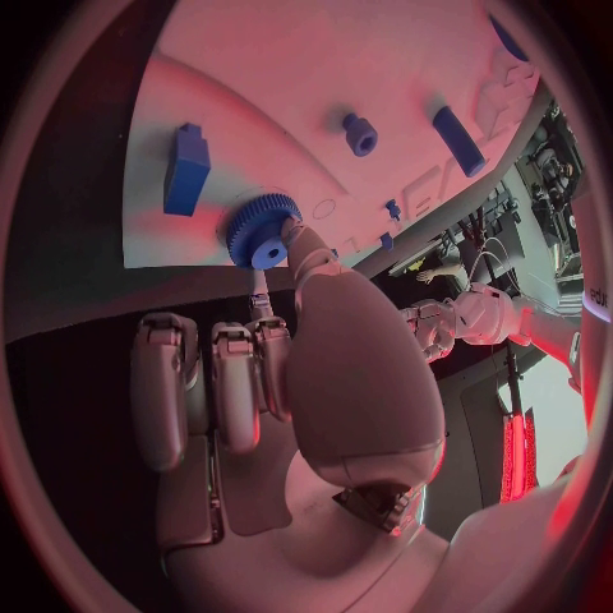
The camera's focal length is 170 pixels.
[request] Let me know the depth of the spot at pixel (387, 189). Measure in centimeters. Round it. Leave out the unit.
[reply] 15
[request] How far back from the lens is the blue block located at (187, 167) (centimeters)? Round it. Leave out the unit.
[reply] 4
[request] Can you tell how far the spot at pixel (332, 188) is from the camera (centimeters)? Round it. Leave out the unit.
[reply] 12
[request] Does the spot at pixel (354, 258) appear closer to the camera than the spot at pixel (393, 151) in this picture? (yes/no)
[reply] no
[request] the depth at the spot at pixel (152, 261) (centimeters)? Round it. Leave out the unit.
[reply] 10
[request] Tell me how far into the scene the spot at pixel (422, 176) sits, measured from the camera. Measure in centimeters. Round it. Leave out the unit.
[reply] 15
[request] What's the depth to the spot at pixel (450, 369) (centimeters)? Round it. Leave out the unit.
[reply] 206
